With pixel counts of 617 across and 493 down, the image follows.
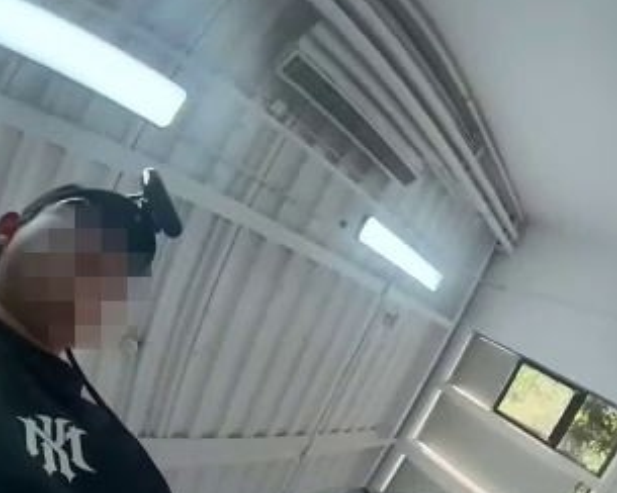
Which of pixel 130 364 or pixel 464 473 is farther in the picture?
pixel 464 473

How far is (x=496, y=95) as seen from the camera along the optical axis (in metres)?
1.938

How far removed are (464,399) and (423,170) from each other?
8.349ft

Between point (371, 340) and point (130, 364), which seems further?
point (371, 340)

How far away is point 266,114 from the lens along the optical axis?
1619 millimetres

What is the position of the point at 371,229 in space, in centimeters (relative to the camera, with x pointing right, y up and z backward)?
(39.9, 11.9, -199.3)

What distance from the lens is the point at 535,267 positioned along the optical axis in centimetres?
285.7

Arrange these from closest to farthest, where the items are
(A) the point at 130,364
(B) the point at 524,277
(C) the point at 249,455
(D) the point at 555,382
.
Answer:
(A) the point at 130,364 → (C) the point at 249,455 → (D) the point at 555,382 → (B) the point at 524,277

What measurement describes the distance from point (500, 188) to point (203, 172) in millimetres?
2777

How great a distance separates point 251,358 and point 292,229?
37.15 inches

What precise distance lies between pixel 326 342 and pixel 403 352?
3.789 ft

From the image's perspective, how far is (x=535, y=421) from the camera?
7.564ft

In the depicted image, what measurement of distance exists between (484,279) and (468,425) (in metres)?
1.763

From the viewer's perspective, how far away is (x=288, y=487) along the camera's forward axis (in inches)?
98.50

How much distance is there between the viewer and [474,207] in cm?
291.6

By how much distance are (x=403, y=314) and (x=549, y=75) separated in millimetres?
2317

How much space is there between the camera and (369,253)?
2.471 m

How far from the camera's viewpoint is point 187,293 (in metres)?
1.784

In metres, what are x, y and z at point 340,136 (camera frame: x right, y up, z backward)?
(0.200, 0.744, -2.101)

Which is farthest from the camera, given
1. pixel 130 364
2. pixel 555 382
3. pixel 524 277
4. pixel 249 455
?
pixel 524 277

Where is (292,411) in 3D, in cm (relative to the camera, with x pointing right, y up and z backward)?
(-17.9, -139.5, -239.0)

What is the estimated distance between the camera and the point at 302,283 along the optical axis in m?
2.197
